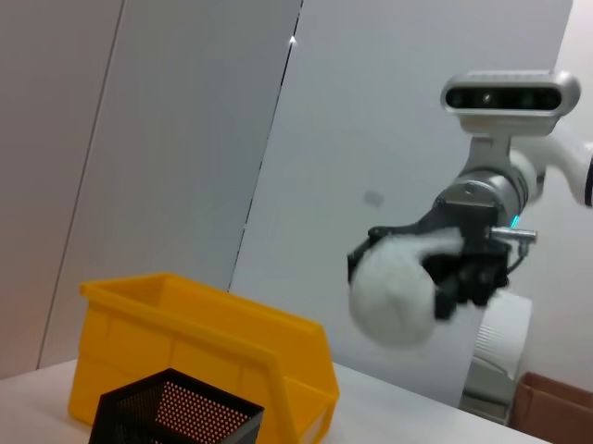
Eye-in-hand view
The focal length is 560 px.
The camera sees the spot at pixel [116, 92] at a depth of 589 mm.
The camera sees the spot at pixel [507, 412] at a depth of 2372 mm.
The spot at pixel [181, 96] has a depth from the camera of 695 mm.
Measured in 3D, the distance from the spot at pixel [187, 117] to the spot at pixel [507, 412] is 2155 mm.
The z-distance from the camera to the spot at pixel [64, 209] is 565 mm.
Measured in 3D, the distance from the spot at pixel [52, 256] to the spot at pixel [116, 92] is 180 mm.
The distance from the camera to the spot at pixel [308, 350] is 558 mm.
